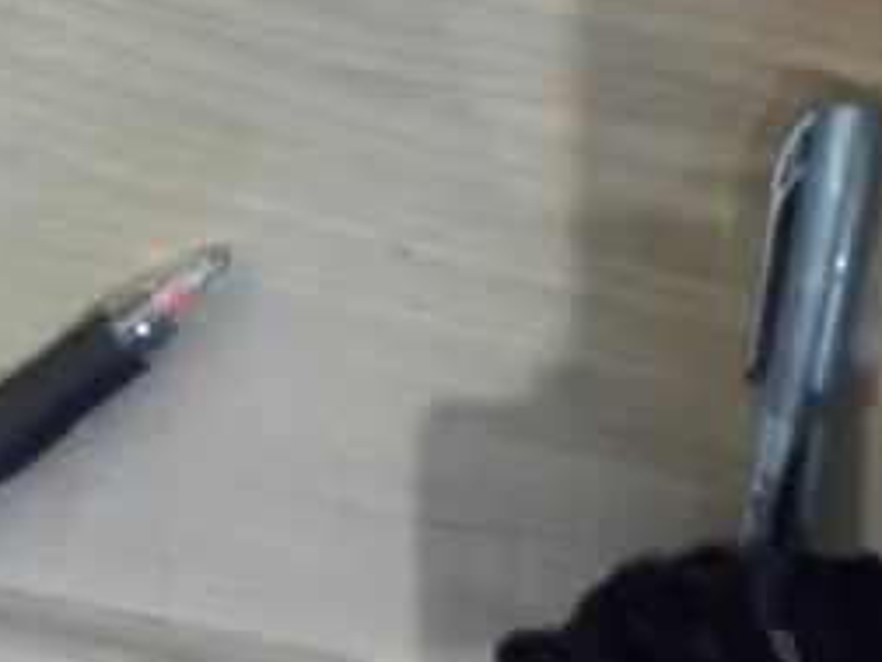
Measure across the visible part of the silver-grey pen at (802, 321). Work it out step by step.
True span ≈ 1.5 cm
Edges: (754, 315), (858, 330)
Span in the image = √((858 - 754)² + (330 - 315)²) = 105 px
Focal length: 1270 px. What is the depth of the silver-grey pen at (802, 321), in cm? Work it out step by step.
Distance from the camera = focal length × true span / span in the image = 1270 × 1.5 / 105 = 18.1 cm
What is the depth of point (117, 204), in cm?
18.0
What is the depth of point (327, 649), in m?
0.212
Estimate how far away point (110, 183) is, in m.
0.179
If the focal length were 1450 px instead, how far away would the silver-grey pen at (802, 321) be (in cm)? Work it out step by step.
Distance from the camera = focal length × true span / span in the image = 1450 × 1.5 / 105 = 20.7 cm
